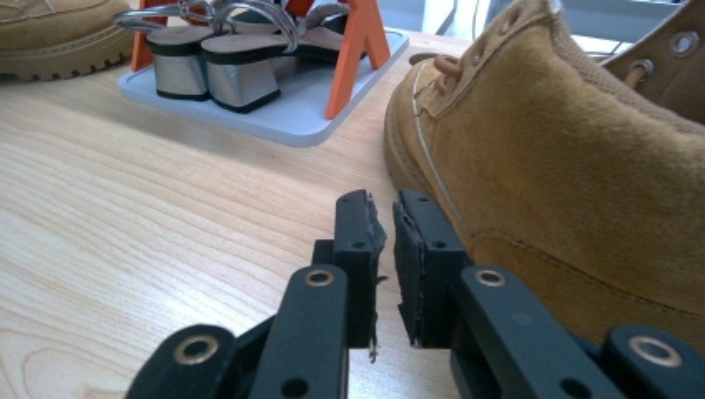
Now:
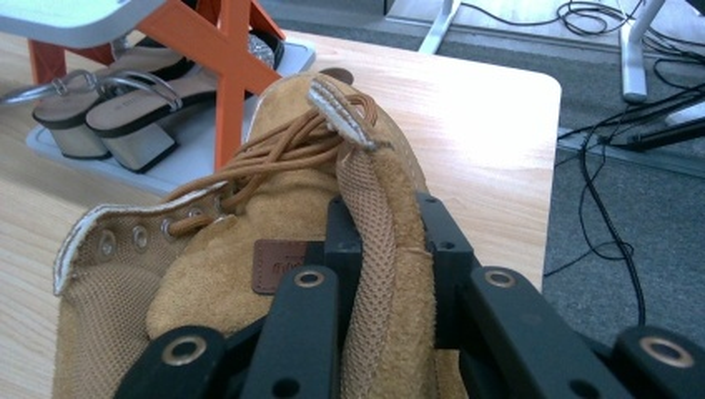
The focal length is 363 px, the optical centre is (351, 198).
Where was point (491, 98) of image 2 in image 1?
hidden
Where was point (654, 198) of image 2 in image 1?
out of view
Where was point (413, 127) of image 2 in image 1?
hidden
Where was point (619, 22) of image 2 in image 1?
hidden
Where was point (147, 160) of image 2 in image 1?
[251, 99]
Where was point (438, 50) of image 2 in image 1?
hidden
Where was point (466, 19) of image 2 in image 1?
hidden
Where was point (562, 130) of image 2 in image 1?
hidden
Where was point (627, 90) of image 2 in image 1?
hidden
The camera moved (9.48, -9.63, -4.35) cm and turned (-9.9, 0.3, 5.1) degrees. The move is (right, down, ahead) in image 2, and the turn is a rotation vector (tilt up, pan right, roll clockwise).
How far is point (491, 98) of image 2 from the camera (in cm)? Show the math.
Match in image 1: hidden, so can't triangulate
Depth ≈ 39.7 cm
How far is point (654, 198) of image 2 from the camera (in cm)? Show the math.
Match in image 1: out of view, so can't triangulate
Depth ≈ 105.2 cm
